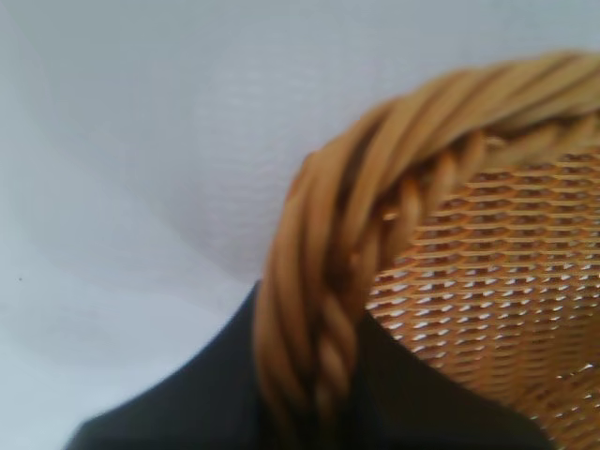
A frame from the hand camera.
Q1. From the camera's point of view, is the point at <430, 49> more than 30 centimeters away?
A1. No

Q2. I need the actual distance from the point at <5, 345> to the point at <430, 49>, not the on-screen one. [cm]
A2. 22.0 centimeters

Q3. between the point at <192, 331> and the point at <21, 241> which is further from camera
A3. The point at <192, 331>

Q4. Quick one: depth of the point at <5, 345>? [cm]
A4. 19.8 centimeters

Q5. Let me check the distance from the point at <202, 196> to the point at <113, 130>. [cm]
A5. 4.3 centimeters

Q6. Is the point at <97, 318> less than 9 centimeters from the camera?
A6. No

